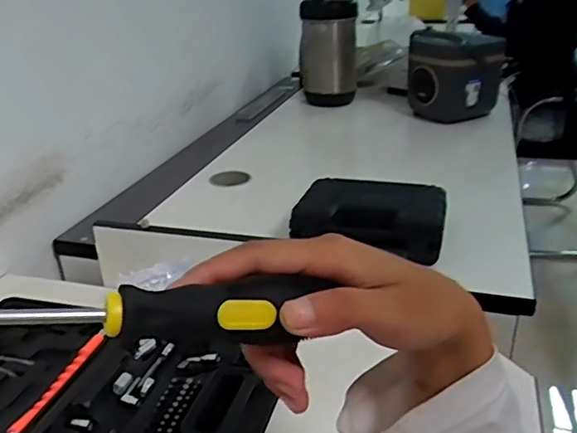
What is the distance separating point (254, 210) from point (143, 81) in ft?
1.188

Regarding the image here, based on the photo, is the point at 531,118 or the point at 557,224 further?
the point at 557,224

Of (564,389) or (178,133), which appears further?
(564,389)

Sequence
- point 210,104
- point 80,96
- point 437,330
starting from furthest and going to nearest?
point 210,104
point 80,96
point 437,330

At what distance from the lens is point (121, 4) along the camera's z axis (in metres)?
1.086

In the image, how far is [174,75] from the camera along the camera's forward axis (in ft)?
3.937

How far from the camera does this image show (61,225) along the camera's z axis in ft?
2.944

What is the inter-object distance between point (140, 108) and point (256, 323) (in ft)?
3.168

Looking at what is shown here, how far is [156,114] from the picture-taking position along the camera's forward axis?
3.866ft

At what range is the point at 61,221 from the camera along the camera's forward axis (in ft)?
2.946

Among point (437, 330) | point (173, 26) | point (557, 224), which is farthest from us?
point (557, 224)

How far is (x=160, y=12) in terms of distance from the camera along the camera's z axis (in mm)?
1126

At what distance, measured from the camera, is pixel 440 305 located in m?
0.279

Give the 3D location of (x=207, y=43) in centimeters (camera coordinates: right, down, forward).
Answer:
(-17.2, -36.7, 122.7)

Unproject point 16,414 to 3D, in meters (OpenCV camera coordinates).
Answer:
(-0.250, 0.182, 0.532)

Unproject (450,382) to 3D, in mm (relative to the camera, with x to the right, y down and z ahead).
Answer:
(87, 89, 309)

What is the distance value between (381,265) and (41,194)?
2.418 ft

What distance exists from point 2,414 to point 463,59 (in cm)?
116.9

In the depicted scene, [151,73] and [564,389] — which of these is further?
[564,389]

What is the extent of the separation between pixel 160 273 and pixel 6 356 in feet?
0.631

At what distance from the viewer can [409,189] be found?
0.861m

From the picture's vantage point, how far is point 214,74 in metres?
1.267

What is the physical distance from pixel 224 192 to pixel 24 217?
338 millimetres
